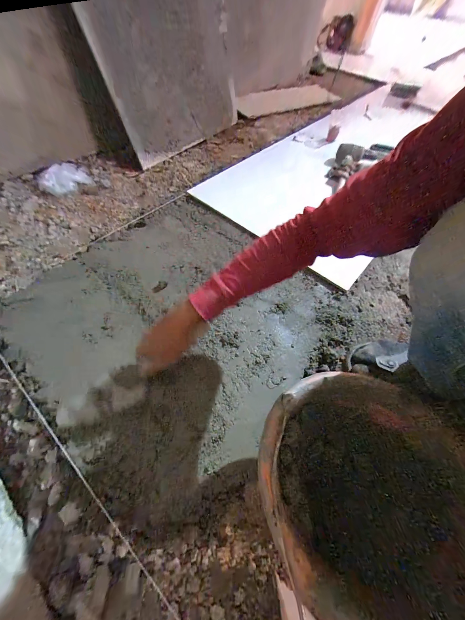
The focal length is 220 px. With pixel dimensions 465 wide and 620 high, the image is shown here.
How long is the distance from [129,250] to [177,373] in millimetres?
382

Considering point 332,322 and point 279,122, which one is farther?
point 279,122

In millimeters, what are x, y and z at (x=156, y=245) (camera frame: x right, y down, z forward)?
(-216, -182, 631)

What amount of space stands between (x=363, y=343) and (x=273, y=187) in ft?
2.747

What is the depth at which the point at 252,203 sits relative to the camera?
107.4 centimetres

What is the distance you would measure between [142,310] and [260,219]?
857mm

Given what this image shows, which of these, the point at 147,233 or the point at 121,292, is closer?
the point at 121,292

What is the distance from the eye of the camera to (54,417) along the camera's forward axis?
15.06 inches

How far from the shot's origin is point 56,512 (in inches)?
14.51

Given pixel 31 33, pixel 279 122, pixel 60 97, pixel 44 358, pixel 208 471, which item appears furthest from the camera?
pixel 279 122

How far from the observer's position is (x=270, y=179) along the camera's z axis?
0.988 metres

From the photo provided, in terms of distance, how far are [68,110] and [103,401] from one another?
3.842 feet

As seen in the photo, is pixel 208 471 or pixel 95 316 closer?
pixel 208 471

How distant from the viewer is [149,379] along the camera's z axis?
42.2 cm

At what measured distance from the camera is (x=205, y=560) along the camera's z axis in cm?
33.5

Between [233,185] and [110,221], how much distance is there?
506 mm

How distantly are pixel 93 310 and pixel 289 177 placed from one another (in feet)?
3.221

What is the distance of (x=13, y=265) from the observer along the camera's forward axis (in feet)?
1.964

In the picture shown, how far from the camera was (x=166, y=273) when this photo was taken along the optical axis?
0.573m

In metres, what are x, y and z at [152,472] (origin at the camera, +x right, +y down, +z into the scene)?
(-0.129, 0.264, 0.361)

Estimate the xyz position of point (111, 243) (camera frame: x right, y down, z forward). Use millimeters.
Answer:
(-341, -188, 626)

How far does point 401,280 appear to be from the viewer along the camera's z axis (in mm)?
617

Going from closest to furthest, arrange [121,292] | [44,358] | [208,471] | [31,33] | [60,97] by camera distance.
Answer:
[208,471], [44,358], [121,292], [31,33], [60,97]
